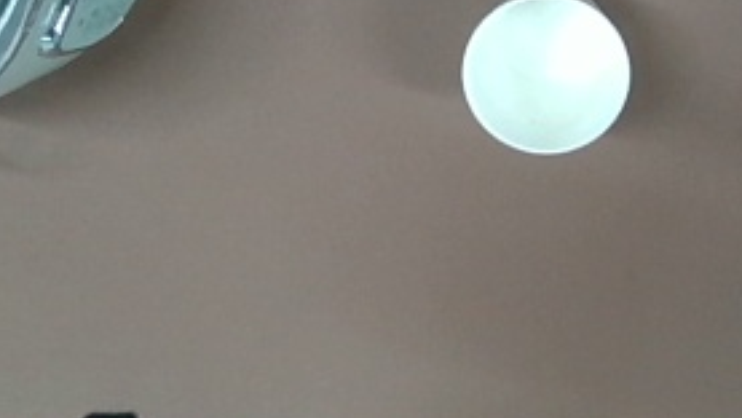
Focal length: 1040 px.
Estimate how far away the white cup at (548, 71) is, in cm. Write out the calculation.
Actual size ≈ 7.5 cm
Edge pixels: (481, 125), (609, 23)
Size in pixels = sqrt((609 - 481)^2 + (125 - 23)^2) = 164 px
Distance from the camera = focal length * actual size / size in pixels = 1040 * 7.5 / 164 = 47.6 cm
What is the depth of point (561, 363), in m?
0.616
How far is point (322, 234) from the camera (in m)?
0.600
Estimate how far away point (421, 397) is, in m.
0.627
